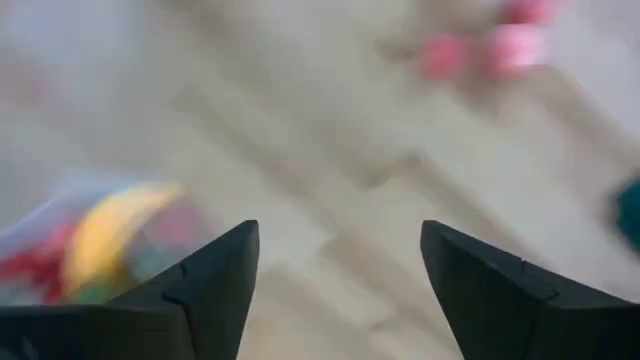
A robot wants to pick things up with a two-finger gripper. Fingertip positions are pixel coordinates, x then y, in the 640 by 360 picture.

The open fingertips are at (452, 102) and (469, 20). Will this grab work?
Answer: No

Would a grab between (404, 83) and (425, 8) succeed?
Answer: No

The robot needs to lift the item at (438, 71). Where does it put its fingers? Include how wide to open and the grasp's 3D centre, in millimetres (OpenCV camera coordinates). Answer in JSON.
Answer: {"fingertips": [[428, 103], [447, 7]], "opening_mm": 64, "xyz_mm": [80, -83, 220]}

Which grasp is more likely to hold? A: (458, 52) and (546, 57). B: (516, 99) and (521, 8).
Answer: A

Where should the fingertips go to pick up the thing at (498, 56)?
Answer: [[486, 18], [517, 90]]

